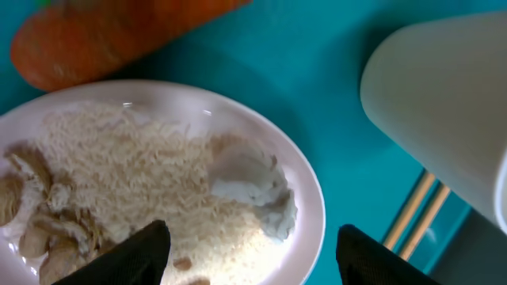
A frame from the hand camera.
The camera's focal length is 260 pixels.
[request] Looking at this frame, how far are the fingertips from the white bowl seen at (187, 104)? Tell me briefly.
[reply] About 61 millimeters from the white bowl seen at (187, 104).
[request] Looking at this frame, how far are the fingertips from the orange carrot seen at (87, 36)? Tell me briefly.
[reply] About 89 millimeters from the orange carrot seen at (87, 36).
